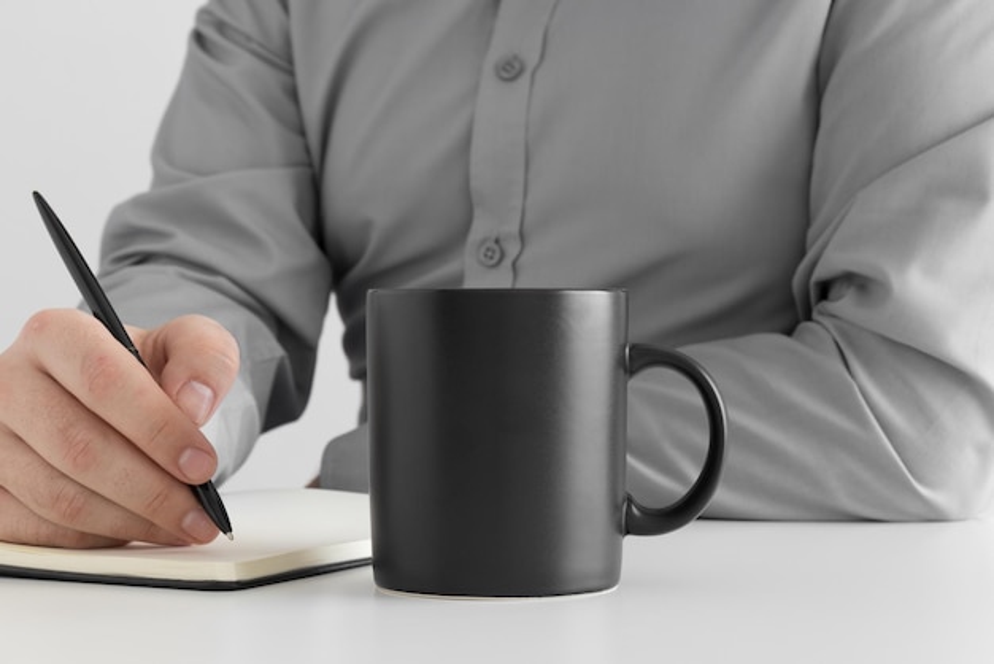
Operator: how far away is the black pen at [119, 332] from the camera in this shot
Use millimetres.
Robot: 795
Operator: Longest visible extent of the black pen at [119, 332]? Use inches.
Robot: 5.4
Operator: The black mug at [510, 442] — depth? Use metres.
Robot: 0.703
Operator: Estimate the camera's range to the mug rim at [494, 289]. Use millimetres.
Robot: 699
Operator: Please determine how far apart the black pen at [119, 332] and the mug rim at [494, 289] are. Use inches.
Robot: 6.5
